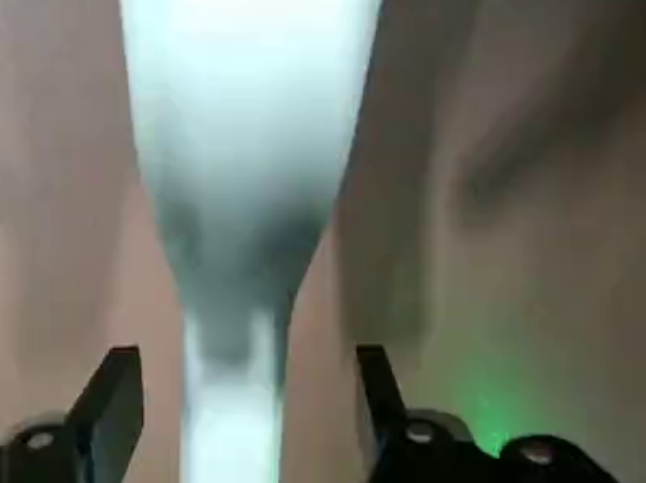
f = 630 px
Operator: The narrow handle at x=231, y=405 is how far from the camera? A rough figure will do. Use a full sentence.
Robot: Seen from the camera, the narrow handle at x=231, y=405 lies at a depth of 137 mm.
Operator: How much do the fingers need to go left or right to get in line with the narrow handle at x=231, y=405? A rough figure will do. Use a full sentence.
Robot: The side offset from the fingertips to the narrow handle at x=231, y=405 works out to 3 mm to the left.
